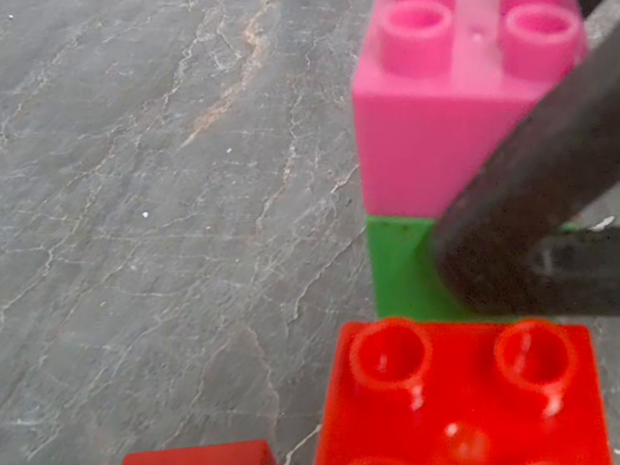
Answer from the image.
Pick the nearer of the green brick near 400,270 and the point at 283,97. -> The green brick near 400,270.
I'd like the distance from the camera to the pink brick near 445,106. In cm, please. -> ~6.9 centimetres.
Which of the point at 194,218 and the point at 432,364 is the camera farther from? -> The point at 194,218.
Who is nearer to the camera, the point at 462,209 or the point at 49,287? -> The point at 462,209.
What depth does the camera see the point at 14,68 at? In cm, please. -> ~35.9 centimetres.
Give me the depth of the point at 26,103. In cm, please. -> ~33.0 centimetres.
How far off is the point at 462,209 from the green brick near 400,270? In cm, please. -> ~1.8 centimetres.
